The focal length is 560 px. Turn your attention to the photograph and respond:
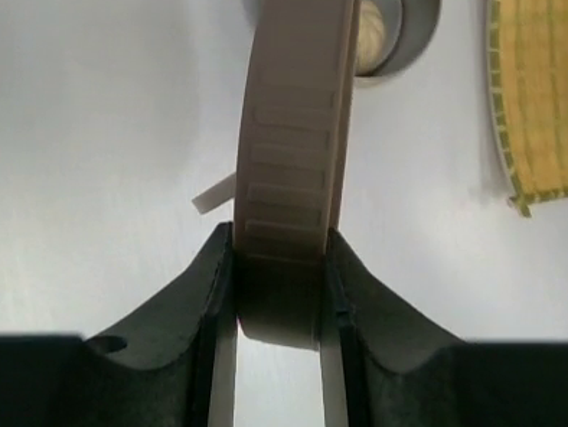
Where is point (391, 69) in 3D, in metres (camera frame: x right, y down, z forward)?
(0.072, -0.096, 0.370)

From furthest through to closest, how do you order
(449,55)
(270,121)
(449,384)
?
(449,55)
(270,121)
(449,384)

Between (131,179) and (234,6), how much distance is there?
13.4 cm

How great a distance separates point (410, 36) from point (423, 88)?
2.10 inches

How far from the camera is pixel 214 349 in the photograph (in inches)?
3.08

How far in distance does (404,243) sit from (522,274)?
0.115 m

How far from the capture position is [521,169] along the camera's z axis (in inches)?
17.09

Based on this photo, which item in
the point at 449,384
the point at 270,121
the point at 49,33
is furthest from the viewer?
the point at 49,33

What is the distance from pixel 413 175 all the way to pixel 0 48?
0.293m

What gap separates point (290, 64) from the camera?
11.6 centimetres

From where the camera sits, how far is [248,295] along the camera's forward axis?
12.9 cm

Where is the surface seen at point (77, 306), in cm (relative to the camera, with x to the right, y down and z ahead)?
(-13.3, 5.9, 36.8)

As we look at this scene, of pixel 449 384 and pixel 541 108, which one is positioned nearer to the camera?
pixel 449 384

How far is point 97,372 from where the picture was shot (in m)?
0.042

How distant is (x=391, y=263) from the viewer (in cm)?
43.0

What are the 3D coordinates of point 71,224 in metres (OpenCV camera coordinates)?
(-0.135, 0.006, 0.360)

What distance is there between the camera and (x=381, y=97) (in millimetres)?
408

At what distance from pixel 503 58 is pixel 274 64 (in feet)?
1.194

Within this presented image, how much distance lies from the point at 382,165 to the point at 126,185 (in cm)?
18.4

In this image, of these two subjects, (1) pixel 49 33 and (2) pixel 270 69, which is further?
(1) pixel 49 33

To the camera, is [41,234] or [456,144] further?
[456,144]

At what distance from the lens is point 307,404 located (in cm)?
42.6

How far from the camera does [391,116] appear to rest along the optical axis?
16.24 inches
